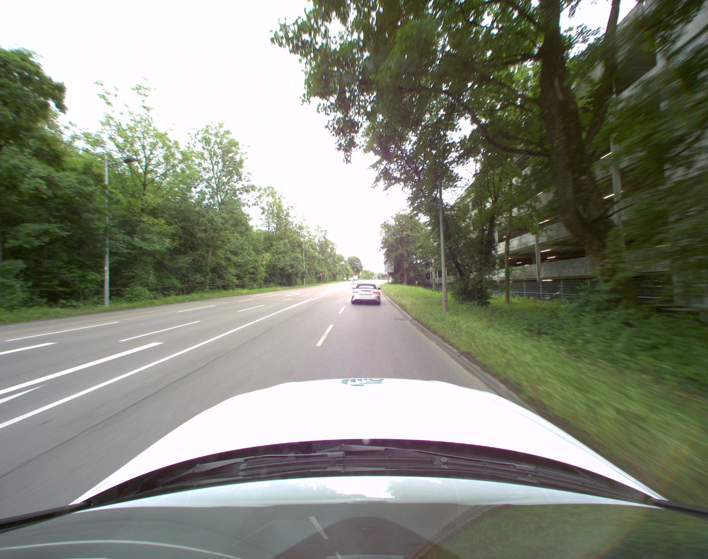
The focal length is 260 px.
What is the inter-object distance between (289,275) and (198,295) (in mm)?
24310

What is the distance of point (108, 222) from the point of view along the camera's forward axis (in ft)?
45.5

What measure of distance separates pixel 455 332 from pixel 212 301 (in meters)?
18.3

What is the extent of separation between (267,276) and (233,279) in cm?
986

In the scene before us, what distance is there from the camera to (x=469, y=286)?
1422cm

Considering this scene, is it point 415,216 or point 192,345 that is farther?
point 415,216

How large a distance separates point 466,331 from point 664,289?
3.15m

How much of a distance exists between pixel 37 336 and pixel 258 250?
30831 mm

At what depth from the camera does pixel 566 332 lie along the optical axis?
508 centimetres

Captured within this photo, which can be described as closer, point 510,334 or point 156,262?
point 510,334

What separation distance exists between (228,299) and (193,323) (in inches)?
505

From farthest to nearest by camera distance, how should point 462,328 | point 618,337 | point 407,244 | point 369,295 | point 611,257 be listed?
point 407,244 → point 369,295 → point 462,328 → point 618,337 → point 611,257

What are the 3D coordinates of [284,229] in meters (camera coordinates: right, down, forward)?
(-12.70, -8.08, 45.23)

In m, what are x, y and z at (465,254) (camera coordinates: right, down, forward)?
(6.45, -1.42, 16.03)

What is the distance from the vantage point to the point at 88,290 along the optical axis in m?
13.6

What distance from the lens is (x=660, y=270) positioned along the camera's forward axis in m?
3.76

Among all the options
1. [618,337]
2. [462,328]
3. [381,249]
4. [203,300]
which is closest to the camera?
[618,337]

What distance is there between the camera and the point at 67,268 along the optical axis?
42.5 ft

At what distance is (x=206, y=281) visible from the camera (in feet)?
79.2

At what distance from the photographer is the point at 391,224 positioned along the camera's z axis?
4642cm

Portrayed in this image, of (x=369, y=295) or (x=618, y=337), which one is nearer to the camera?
(x=618, y=337)

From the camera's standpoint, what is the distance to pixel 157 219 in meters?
18.7

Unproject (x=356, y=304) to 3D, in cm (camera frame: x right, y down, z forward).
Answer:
(-13, 164, 1655)
